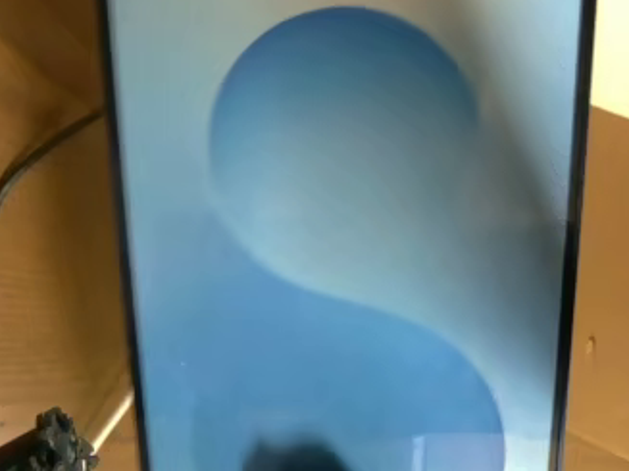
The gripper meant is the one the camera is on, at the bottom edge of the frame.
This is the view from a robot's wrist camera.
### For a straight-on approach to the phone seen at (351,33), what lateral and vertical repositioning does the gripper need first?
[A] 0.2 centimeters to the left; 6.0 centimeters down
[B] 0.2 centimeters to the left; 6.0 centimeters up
B

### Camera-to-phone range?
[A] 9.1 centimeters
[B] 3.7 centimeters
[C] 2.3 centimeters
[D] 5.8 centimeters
A

